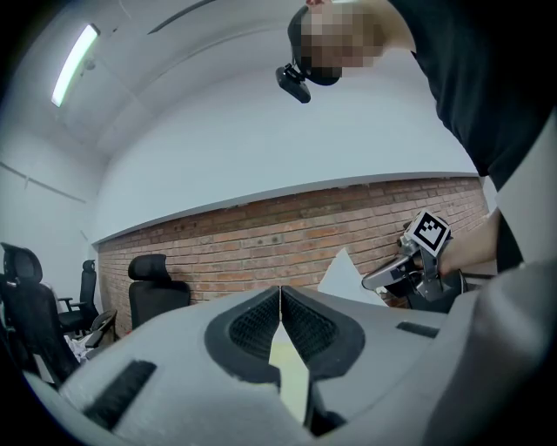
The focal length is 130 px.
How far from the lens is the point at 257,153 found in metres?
0.70

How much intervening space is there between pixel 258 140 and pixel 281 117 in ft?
0.85

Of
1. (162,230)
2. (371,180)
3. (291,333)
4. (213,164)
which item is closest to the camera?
(291,333)

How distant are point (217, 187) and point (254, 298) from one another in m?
0.73

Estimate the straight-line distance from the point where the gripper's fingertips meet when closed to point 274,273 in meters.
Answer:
0.62

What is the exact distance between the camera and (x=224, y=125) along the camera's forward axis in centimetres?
81.9

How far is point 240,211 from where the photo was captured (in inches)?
31.33

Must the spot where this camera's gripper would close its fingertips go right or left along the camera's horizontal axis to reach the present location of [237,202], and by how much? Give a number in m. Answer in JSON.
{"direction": "left", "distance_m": 0.246}

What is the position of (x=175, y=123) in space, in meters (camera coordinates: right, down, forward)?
(-1.111, -1.066, 0.986)

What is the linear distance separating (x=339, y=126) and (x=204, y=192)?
92.5 centimetres

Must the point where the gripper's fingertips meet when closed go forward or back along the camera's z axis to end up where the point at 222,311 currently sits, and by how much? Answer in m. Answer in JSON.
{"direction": "back", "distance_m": 0.045}

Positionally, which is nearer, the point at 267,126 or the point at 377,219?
the point at 377,219

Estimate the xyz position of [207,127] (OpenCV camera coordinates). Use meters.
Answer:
(-0.576, -0.766, 0.847)

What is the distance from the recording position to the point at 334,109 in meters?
0.72

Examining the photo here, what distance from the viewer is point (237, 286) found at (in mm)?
696

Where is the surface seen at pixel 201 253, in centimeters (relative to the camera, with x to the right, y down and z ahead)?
(-50.6, 20.6, 77.3)

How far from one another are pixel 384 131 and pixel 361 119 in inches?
6.76

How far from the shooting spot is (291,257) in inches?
27.24

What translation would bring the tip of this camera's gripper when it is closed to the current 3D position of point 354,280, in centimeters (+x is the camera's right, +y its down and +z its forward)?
(15.8, 7.6, 14.2)

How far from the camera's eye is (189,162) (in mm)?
781

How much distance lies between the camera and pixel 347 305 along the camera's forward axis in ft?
0.23

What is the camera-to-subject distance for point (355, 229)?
2.211 feet

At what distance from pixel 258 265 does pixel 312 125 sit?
91.0cm

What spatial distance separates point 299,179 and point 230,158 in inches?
17.45

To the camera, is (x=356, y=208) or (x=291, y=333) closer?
(x=291, y=333)

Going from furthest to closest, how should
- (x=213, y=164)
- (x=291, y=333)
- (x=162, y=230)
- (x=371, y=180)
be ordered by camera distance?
(x=162, y=230)
(x=213, y=164)
(x=371, y=180)
(x=291, y=333)

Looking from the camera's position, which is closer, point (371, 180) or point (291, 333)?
point (291, 333)
